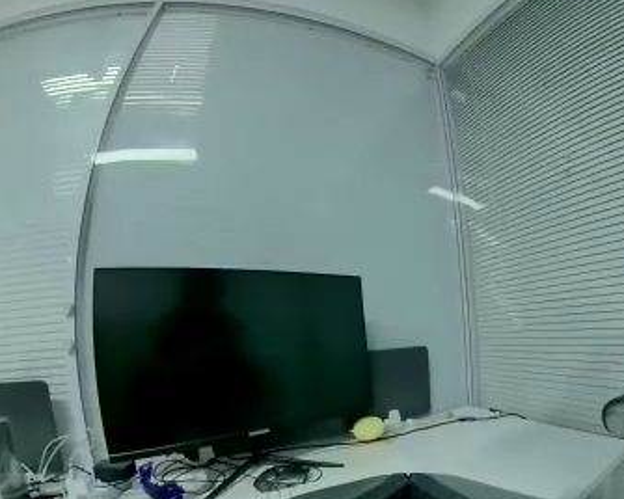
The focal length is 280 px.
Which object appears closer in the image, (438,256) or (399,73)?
(438,256)

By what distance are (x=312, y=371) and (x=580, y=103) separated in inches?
42.58

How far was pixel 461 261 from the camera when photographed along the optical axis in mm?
1002

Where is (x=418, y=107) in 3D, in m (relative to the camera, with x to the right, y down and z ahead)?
(0.414, -0.644, 1.176)

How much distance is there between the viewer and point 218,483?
1.616 feet

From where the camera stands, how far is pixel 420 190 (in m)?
1.05

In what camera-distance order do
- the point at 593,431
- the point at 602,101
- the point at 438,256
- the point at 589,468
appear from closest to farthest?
1. the point at 589,468
2. the point at 593,431
3. the point at 602,101
4. the point at 438,256

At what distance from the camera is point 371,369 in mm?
777

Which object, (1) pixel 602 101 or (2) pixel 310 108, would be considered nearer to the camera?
(1) pixel 602 101

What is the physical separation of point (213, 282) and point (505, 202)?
92.3cm

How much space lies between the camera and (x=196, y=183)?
0.88 m

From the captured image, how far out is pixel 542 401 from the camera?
56.1 centimetres

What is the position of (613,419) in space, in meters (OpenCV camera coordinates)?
(0.176, 0.093, 0.081)

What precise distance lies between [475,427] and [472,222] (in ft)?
2.52

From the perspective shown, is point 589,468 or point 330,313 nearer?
point 589,468

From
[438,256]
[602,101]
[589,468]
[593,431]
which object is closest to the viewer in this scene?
[589,468]

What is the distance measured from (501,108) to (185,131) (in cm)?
106.7

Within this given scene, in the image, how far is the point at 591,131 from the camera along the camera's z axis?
551 millimetres

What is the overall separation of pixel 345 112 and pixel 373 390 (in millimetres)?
985

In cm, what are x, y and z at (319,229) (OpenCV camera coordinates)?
(2.2, -6.1, 91.8)

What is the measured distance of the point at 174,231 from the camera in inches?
32.53

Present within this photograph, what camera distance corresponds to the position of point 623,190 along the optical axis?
0.45 metres

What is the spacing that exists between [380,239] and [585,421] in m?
0.87
